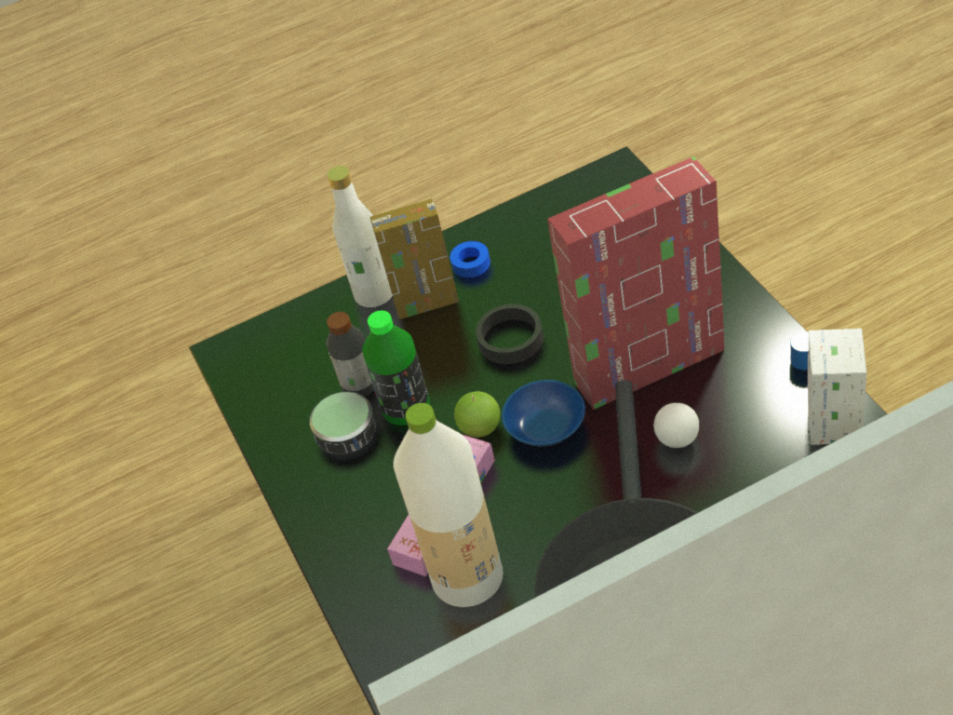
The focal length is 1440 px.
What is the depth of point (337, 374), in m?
1.964
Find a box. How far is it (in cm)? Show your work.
Pixel: (415, 258)
Opposite edges: (385, 267), (446, 250)
Span in pixels = sqrt((446 - 385)^2 + (267 - 250)^2) = 63 px
Actual span: about 8.8 cm
Distance = focal length * actual span / span in pixels = 1440 * 8.8 / 63 = 201.1 cm
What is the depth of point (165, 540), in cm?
266.0
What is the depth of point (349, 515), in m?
1.850
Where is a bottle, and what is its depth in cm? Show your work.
Pixel: (393, 368)
Opposite edges: (370, 374), (417, 359)
Span in pixels = sqrt((417 - 370)^2 + (374 - 359)^2) = 49 px
Actual span: about 6.4 cm
Distance = focal length * actual span / span in pixels = 1440 * 6.4 / 49 = 188.1 cm
